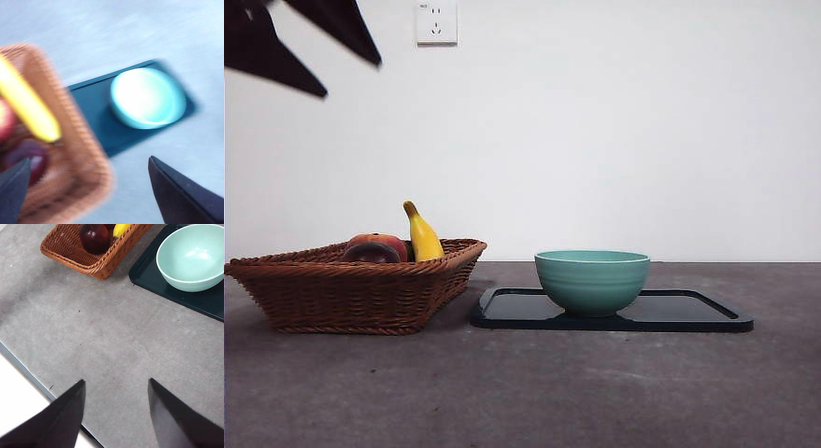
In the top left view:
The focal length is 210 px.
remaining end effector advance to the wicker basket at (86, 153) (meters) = 0.157
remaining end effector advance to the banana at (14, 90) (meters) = 0.218
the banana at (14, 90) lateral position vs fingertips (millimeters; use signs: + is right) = -120
